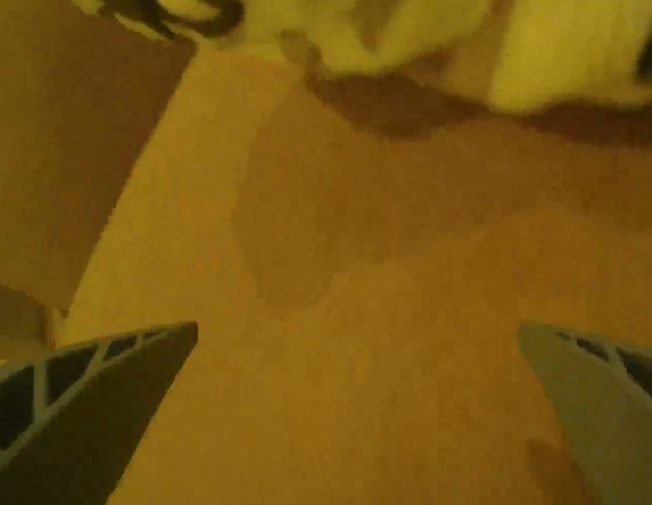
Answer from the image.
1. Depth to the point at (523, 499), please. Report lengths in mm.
Around 146 mm.
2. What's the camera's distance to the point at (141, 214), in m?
It's roughly 0.385 m from the lens.
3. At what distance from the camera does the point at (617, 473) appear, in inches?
Roughly 3.1 in.
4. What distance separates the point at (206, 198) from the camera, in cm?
Approximately 31.2 cm.
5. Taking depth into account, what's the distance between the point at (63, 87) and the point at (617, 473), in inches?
I'd say 19.7 in.
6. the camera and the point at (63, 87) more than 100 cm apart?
nope
